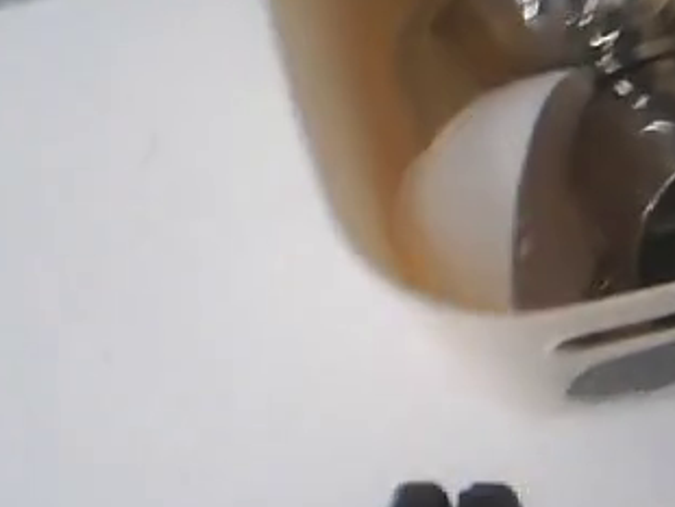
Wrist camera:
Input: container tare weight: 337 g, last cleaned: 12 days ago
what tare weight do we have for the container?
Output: 337 g
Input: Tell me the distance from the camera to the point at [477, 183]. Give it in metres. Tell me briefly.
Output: It's roughly 0.329 meters from the lens.
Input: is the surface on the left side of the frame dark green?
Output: No, it's white.
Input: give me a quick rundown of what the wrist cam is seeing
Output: A pale, rounded-corner container sits on a plain white surface, cut off by the right side of the view. Inside it are a white curved object and some shiny, dark or reflective items. Two dark gripper tips show at the bottom edge.
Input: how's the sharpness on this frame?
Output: It's quite blurry, with soft edges and little fine detail.
